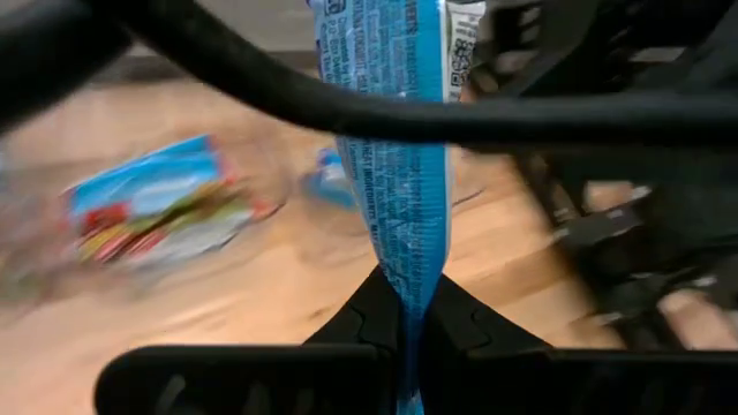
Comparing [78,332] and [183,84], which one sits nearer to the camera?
[78,332]

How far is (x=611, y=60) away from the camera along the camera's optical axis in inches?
5.51

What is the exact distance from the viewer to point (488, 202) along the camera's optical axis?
0.472 metres

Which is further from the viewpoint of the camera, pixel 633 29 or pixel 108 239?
pixel 108 239

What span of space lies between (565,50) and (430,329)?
11.6 centimetres

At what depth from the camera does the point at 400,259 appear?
89 mm

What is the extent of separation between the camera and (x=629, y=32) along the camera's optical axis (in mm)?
138

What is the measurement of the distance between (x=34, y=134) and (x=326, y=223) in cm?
28.4

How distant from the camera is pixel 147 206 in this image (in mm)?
305

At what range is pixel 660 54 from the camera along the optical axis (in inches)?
5.30

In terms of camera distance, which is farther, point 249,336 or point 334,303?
point 334,303

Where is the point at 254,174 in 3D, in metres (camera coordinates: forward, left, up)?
(0.391, 0.123, 0.038)

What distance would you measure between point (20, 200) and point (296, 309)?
0.242 m

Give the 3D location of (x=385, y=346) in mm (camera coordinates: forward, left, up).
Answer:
(59, -2, -22)

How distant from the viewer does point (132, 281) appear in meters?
0.311

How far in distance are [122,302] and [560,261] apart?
46.8 cm

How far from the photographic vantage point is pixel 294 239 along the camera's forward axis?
0.373 m
